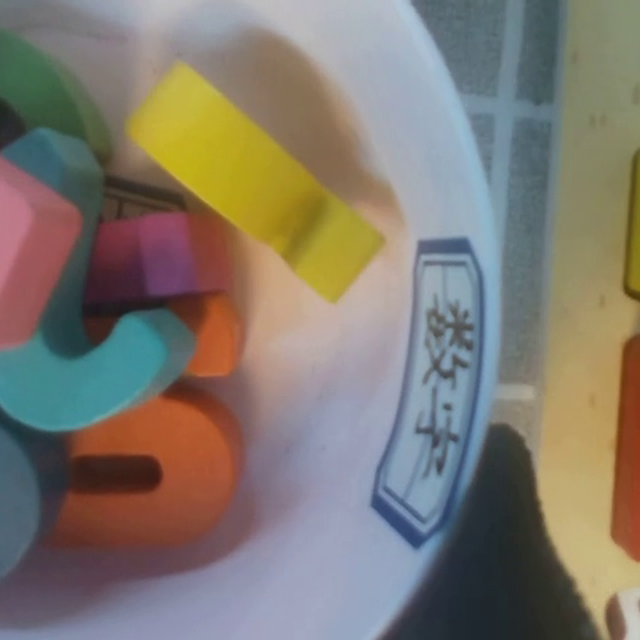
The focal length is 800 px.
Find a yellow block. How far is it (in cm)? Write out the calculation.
Position in the image: (186, 126)
Opposite edges: (151, 95), (358, 273)
Apparent size = √((358 - 151)² + (273 - 95)²) = 273 px
Real size ≈ 3.7 cm
Distance = focal length · real size / apparent size = 800 · 3.7 / 273 = 10.8 cm
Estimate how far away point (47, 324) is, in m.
0.111
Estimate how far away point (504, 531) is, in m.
0.084
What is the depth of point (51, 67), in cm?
12.1
